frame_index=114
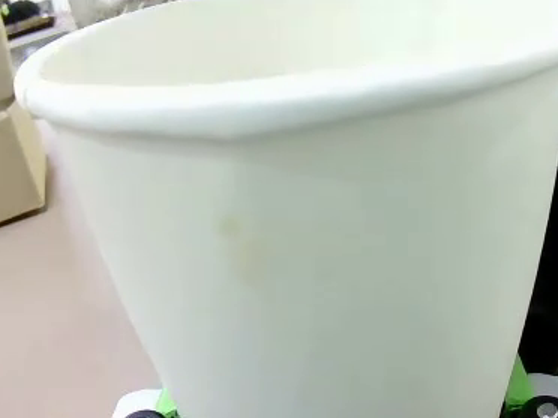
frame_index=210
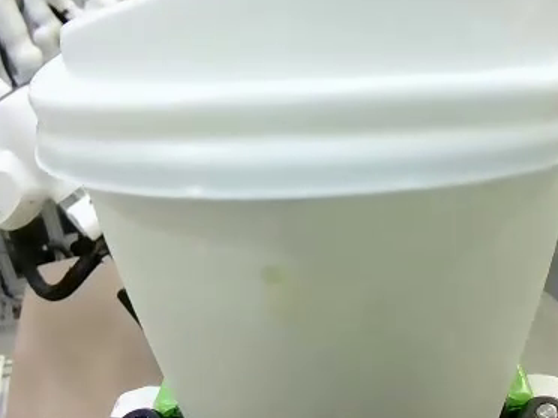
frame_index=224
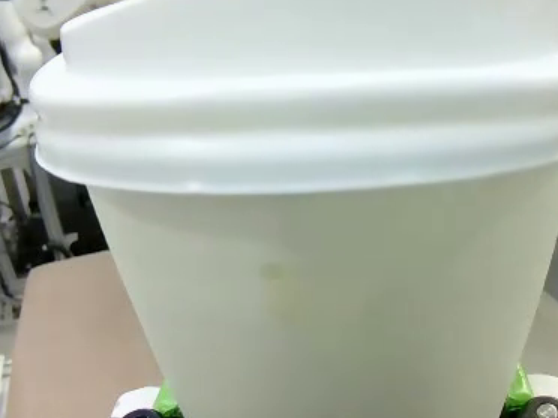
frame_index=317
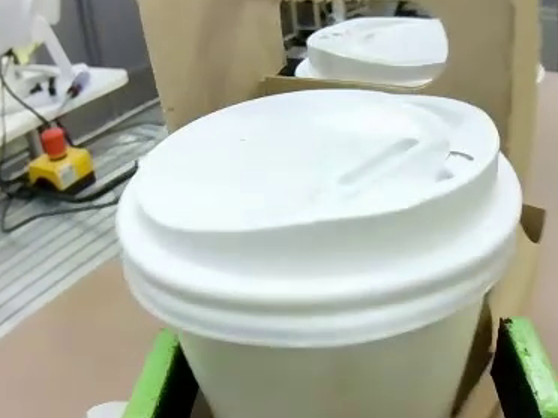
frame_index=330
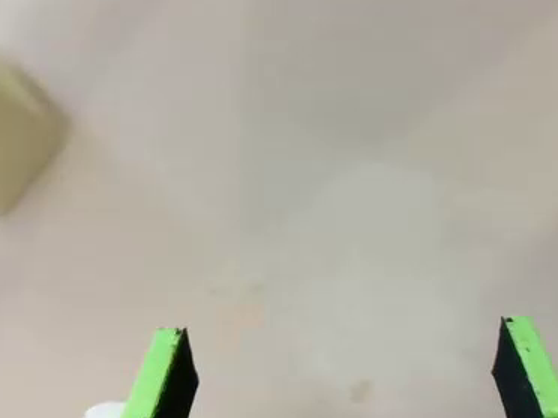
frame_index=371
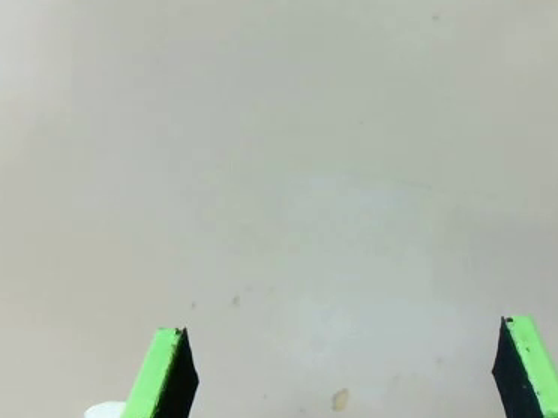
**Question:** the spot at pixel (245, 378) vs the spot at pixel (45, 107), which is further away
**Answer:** The spot at pixel (45, 107) is deeper.

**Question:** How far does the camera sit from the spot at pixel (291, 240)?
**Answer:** It's 0.293 m away.

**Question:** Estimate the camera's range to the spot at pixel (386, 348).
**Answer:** The camera is 0.255 m from the spot at pixel (386, 348).

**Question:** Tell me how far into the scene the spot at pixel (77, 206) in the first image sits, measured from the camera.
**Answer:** Depth: 0.454 m.

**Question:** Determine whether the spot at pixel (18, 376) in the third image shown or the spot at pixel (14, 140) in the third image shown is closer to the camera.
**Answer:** The spot at pixel (18, 376) in the third image shown is the nearer one.

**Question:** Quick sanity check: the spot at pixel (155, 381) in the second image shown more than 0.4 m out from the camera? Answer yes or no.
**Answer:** yes

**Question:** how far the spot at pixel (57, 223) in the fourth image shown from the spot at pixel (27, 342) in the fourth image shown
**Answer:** I get 0.446 m.

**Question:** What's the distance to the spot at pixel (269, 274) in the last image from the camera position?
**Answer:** Roughly 0.290 m.

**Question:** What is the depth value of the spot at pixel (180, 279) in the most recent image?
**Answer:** Depth: 0.308 m.

